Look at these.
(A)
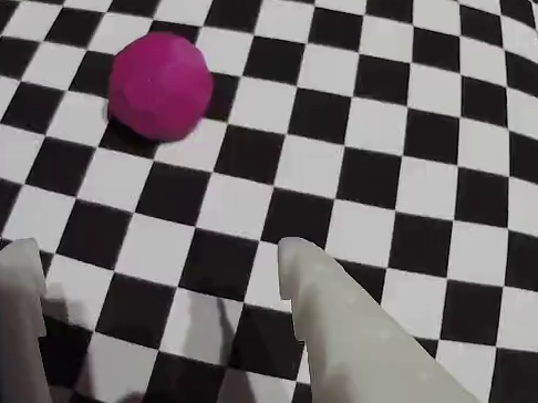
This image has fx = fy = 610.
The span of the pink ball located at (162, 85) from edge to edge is 0.033 m.
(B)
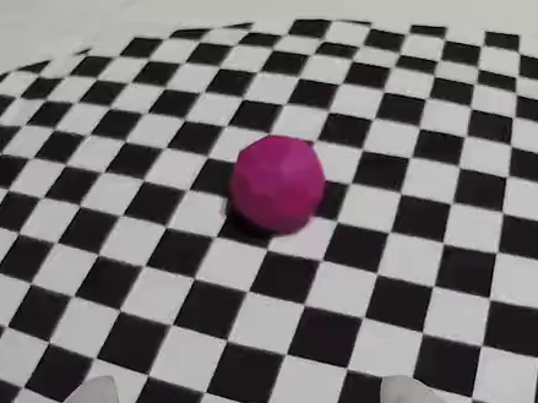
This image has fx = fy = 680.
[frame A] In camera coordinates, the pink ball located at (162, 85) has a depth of 0.180 m.
